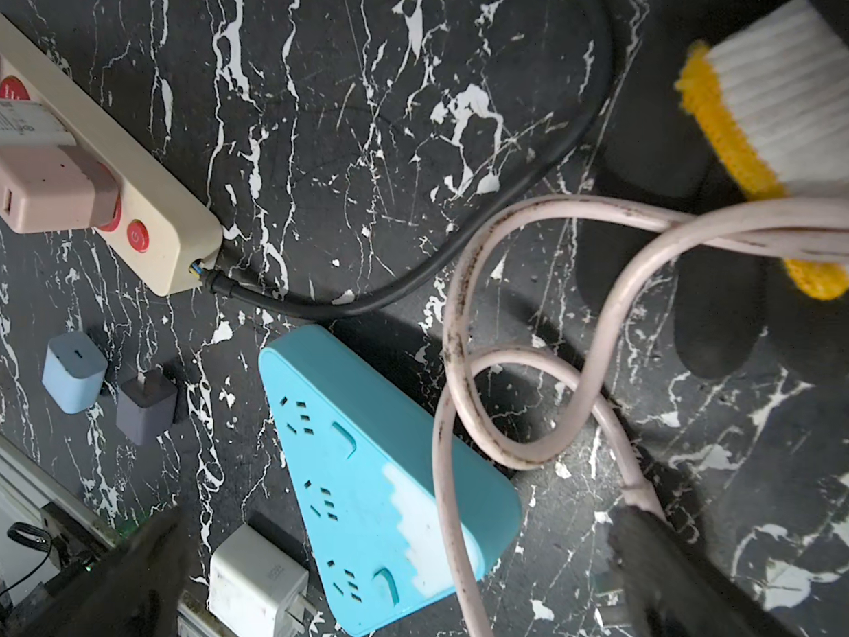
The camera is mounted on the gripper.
Turn the image a quarter turn counterclockwise. Which of the plug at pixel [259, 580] or the pale pink cube socket would then be further left?
the pale pink cube socket

Suppose the pale pink cube socket and the plug swapped positions. From the camera's view, which side of the plug would the pale pink cube socket sit on, left or right?
right

If someone viewed this photo upside down, would the plug look lower than the pale pink cube socket to them?
no

If a tool must reach the pale pink cube socket from the side not facing the plug, is that right or left, from the camera's view?
left

